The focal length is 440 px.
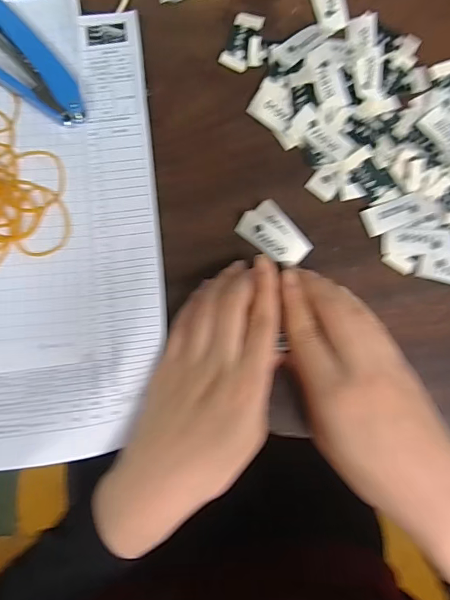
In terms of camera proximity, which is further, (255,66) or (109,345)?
(255,66)

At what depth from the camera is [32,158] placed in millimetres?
286

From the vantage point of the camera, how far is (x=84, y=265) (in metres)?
0.29

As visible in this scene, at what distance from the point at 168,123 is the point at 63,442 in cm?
23.1

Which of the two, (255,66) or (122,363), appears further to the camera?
(255,66)

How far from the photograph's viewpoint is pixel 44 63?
267 mm

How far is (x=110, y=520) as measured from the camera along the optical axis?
255 mm

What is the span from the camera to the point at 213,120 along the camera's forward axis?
323mm

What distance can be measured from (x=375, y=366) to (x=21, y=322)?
224mm

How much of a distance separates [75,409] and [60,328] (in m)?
0.05

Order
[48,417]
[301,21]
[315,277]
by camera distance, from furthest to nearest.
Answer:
[301,21] > [315,277] > [48,417]

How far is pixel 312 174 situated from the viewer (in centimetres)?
32.0

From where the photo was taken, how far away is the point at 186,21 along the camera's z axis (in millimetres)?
325

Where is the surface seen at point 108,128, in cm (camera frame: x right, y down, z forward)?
(-8.2, -12.0, 29.6)

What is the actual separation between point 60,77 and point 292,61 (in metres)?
0.17

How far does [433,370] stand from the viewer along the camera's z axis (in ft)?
1.02

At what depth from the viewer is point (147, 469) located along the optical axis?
0.860 feet

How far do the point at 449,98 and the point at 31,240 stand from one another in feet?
1.04

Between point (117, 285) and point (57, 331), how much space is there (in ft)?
0.16

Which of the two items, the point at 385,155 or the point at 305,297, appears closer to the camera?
the point at 305,297

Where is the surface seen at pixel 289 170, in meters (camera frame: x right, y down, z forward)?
(0.047, -0.096, 0.320)

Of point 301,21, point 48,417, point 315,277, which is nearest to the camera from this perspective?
point 48,417

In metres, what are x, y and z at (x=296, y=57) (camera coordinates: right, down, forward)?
(0.053, -0.182, 0.322)
